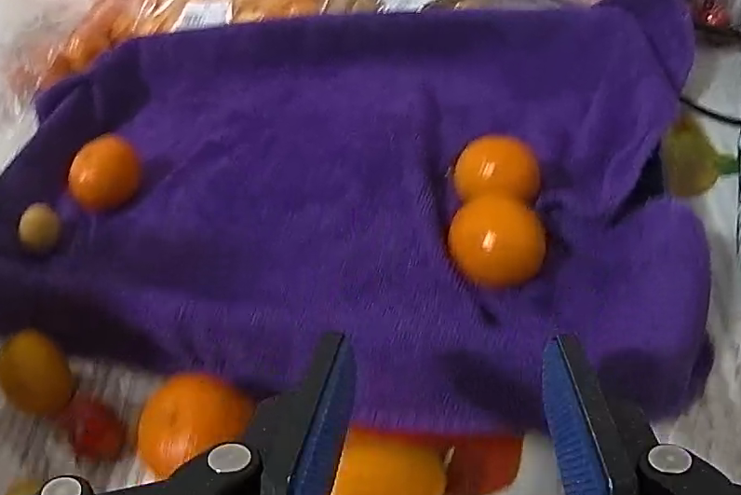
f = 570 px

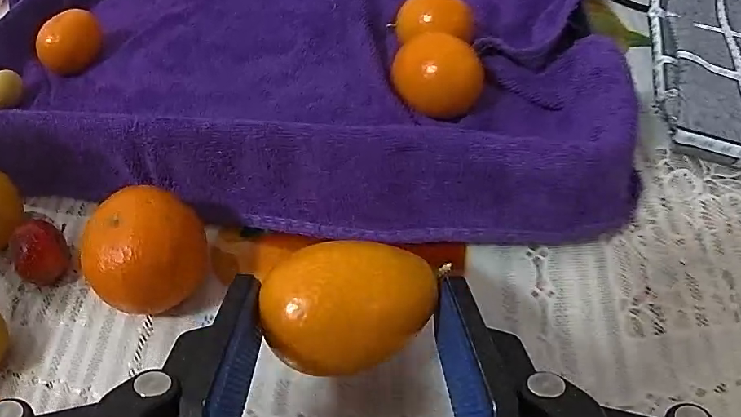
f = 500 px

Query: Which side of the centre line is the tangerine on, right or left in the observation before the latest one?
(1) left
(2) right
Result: 2
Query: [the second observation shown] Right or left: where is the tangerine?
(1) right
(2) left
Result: 2
